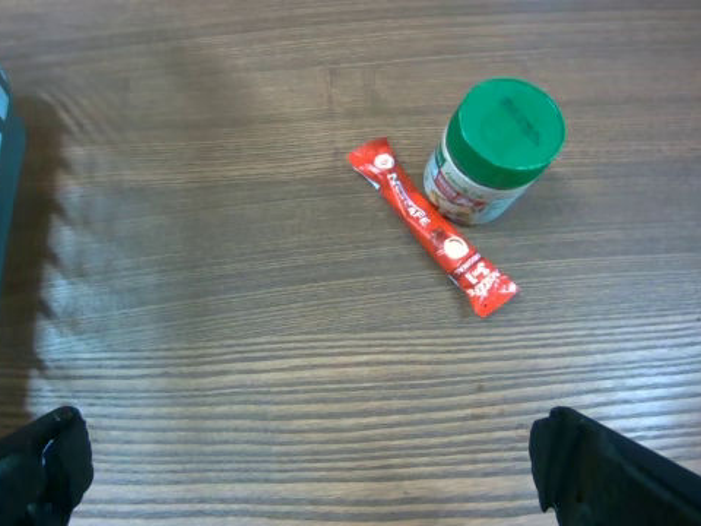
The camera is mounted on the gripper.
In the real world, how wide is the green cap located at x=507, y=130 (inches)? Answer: approximately 2.4 inches
